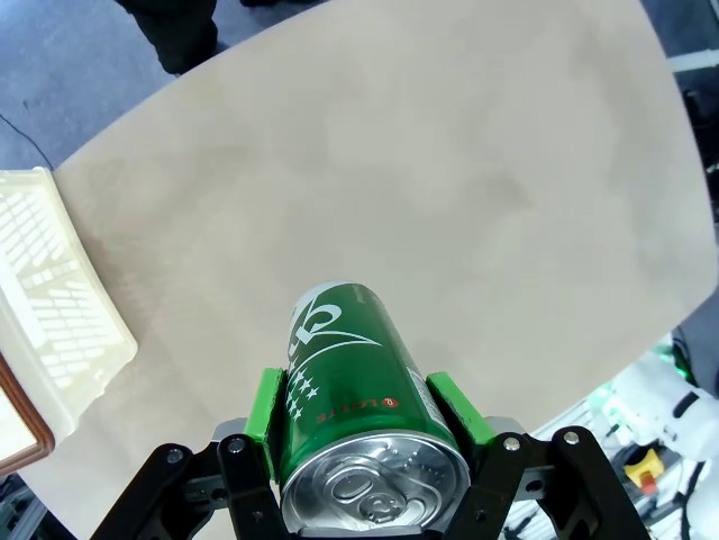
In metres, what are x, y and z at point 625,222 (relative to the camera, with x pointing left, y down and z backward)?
(-0.349, -0.072, -0.454)

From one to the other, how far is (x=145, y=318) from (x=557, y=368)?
0.51 m

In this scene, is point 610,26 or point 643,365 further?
point 643,365

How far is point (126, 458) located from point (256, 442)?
0.49 metres

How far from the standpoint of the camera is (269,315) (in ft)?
1.41

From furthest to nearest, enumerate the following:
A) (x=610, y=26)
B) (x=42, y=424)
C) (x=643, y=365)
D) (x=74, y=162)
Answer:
(x=643, y=365) > (x=610, y=26) > (x=74, y=162) > (x=42, y=424)

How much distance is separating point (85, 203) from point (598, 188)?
606 millimetres

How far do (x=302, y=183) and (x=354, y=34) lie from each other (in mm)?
170

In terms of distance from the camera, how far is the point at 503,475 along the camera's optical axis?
86mm

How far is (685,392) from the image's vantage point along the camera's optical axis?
0.50 metres

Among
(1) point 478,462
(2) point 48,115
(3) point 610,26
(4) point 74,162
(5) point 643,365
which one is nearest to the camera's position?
(1) point 478,462

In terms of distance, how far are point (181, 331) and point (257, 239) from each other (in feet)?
0.45

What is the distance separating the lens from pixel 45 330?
278 mm

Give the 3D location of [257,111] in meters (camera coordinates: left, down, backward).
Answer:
(0.103, -0.167, -0.383)

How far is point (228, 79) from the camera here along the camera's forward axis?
14.66 inches

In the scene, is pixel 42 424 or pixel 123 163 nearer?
pixel 42 424

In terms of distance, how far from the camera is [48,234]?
0.34 meters

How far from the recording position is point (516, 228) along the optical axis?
438 millimetres

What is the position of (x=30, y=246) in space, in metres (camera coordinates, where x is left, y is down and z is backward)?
(0.311, -0.028, -0.298)

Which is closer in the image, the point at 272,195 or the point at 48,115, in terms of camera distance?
the point at 272,195

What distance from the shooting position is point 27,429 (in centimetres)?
22.3

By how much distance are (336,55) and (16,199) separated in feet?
1.17

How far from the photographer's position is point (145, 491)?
8.1cm
